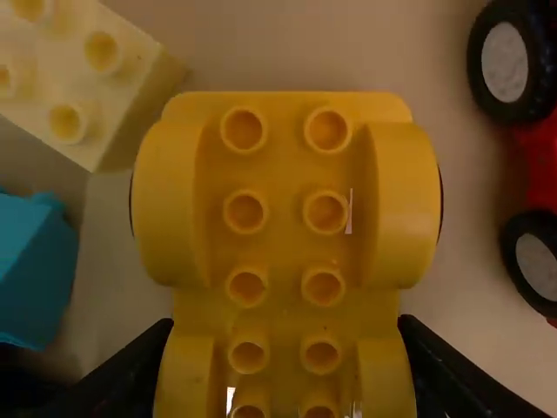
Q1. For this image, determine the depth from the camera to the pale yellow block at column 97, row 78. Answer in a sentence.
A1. Its depth is about 74 mm.

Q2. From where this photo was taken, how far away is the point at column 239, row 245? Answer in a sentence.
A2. I'd estimate 71 mm.

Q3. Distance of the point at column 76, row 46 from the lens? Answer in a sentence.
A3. It's 73 mm away.

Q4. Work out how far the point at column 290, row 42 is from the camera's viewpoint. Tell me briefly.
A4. 90 mm, roughly.

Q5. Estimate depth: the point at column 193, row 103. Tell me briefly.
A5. Estimated at 73 mm.

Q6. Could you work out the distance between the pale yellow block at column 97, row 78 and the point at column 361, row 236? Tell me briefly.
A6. About 67 mm.

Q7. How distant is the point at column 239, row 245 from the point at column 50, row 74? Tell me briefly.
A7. Close to 56 mm.

